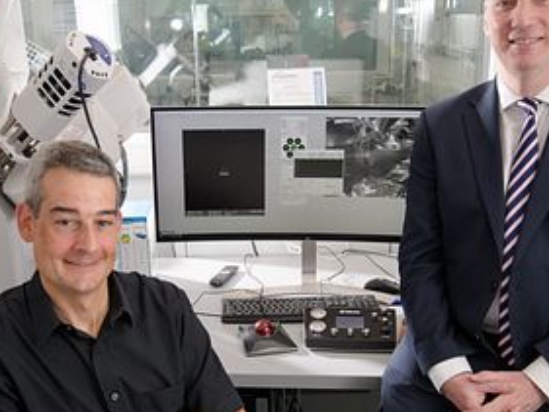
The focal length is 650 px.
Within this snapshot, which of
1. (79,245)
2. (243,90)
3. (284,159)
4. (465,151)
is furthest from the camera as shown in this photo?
(243,90)

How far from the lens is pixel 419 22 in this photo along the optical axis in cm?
271

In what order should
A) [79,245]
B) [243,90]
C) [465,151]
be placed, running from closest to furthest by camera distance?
1. [79,245]
2. [465,151]
3. [243,90]

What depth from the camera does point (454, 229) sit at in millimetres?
1491

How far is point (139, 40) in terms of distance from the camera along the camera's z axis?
8.94ft

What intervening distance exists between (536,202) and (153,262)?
127 cm

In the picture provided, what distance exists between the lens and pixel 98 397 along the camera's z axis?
1218mm

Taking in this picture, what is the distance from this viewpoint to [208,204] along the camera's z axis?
74.1 inches

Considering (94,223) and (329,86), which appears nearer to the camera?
(94,223)

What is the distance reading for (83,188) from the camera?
118 centimetres

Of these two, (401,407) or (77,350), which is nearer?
(77,350)

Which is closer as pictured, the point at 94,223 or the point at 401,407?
the point at 94,223

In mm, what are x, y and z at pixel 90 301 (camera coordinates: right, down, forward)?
(-350, 181, 1236)

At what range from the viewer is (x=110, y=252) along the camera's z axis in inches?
47.8

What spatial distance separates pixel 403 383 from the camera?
1.53 metres

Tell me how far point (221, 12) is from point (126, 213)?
3.75 ft

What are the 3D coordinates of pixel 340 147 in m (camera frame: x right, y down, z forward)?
(0.19, -0.17, 1.82)

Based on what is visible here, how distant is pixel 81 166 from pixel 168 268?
996mm

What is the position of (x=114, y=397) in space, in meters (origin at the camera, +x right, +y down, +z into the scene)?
(-0.30, 0.36, 1.22)

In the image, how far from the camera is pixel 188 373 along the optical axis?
131 cm

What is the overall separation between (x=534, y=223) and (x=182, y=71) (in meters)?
1.79

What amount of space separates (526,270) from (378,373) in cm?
42

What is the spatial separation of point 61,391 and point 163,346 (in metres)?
0.20
